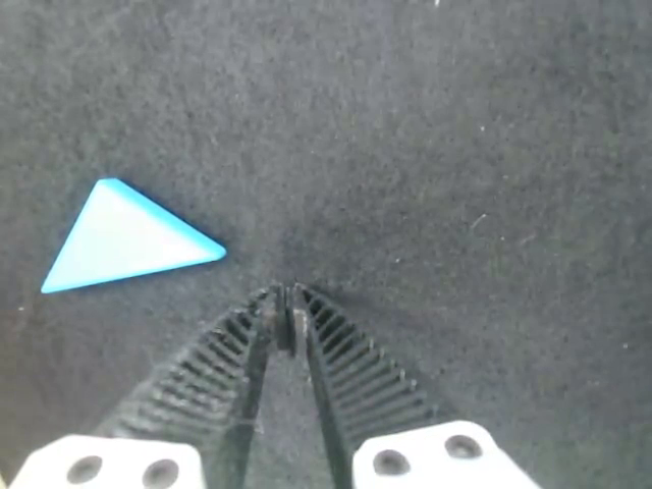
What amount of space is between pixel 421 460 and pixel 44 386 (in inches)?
4.44

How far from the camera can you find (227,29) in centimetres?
11.0

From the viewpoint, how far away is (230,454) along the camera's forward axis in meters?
0.08

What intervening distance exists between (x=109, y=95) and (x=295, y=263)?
0.205 feet

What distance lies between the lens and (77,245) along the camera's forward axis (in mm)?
114

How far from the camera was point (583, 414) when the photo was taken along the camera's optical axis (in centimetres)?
12.6

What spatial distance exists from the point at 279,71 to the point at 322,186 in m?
0.03

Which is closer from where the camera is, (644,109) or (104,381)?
(644,109)

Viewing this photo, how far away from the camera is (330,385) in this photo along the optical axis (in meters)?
0.09

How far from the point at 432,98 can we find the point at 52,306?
0.374 feet

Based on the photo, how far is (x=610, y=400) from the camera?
12.4 cm

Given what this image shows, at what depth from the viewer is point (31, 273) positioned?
126 mm

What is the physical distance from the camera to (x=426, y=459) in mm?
71

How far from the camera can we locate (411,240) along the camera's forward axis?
0.12 m

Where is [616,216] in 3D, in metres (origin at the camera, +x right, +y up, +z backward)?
(0.073, 0.005, -0.114)

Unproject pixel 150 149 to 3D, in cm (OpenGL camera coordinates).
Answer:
(-4.3, 2.2, -11.7)

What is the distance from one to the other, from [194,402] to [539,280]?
8.8cm

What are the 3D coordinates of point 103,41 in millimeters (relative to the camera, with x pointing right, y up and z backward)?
(-52, 48, -112)
